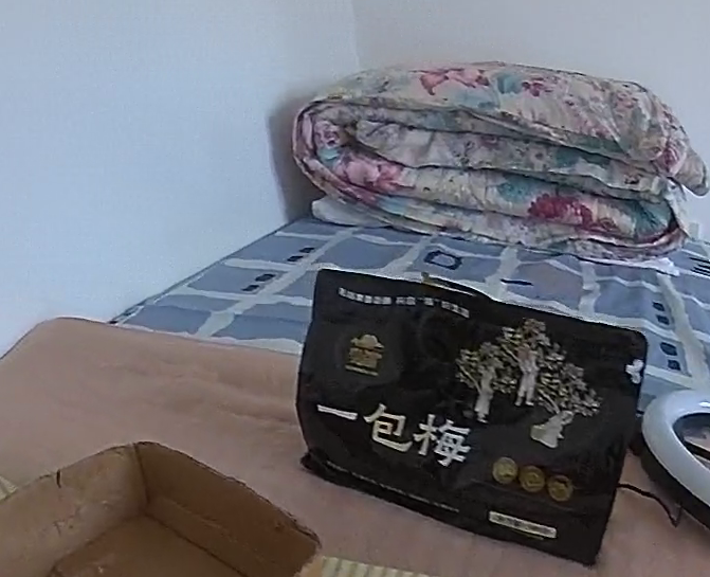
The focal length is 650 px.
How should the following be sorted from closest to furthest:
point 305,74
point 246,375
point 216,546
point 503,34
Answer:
1. point 216,546
2. point 246,375
3. point 305,74
4. point 503,34

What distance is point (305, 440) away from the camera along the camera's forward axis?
1.689 feet

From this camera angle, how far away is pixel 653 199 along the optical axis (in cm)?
105.6

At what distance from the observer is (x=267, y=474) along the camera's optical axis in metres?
0.47

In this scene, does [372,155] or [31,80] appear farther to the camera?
[372,155]

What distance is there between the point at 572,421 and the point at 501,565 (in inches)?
4.04

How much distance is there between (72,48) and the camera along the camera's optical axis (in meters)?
0.73

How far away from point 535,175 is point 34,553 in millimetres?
1017

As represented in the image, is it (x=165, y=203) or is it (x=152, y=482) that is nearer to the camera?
(x=152, y=482)

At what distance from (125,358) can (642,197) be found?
35.10 inches

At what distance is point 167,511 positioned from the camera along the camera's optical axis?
0.40 metres

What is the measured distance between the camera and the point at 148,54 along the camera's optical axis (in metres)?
0.87

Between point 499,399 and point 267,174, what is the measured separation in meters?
0.89

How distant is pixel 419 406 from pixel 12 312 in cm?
49.2

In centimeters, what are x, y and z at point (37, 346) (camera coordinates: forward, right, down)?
(66.6, -35.1, 5.4)

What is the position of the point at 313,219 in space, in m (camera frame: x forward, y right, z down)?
(1.328, -0.078, -0.140)

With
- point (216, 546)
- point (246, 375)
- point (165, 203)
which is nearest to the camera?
point (216, 546)

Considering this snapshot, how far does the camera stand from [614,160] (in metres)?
1.06

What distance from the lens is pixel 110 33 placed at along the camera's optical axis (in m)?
0.80

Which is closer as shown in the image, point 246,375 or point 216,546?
point 216,546

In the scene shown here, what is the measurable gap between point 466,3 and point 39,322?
4.165 ft

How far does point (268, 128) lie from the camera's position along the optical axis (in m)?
1.21

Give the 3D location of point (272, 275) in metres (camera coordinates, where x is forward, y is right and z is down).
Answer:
(0.983, -0.123, -0.019)
